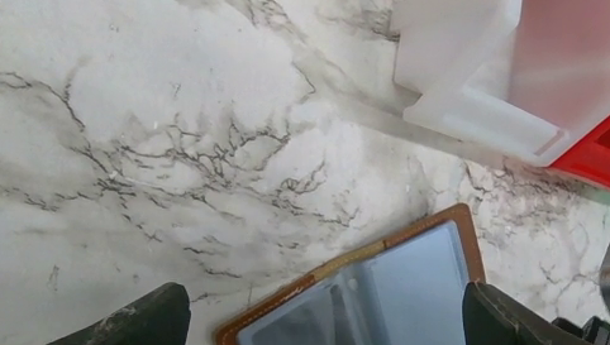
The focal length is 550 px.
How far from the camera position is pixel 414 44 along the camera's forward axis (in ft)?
0.929

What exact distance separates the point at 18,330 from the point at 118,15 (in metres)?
0.122

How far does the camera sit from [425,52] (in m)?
0.272

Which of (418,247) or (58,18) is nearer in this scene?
(58,18)

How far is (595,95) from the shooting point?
30.1cm

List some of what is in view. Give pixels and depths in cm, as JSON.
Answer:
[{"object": "holder", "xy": [357, 321], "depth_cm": 27.9}]

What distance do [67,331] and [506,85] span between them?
0.946 feet

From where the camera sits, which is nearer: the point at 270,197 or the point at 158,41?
the point at 158,41

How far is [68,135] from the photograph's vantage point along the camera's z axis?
0.689ft

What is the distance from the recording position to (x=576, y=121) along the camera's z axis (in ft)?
1.010

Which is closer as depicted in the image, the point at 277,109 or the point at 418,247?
the point at 277,109

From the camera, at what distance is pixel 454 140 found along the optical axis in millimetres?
327

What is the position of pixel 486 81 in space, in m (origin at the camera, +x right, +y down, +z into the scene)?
(0.114, -0.057, 0.341)

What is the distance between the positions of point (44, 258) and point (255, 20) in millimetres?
131

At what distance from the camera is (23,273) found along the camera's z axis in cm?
20.0

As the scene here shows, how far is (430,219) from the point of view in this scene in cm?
30.6

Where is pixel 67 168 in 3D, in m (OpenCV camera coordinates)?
(-0.086, -0.001, 0.209)

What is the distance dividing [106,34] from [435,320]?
0.719 feet
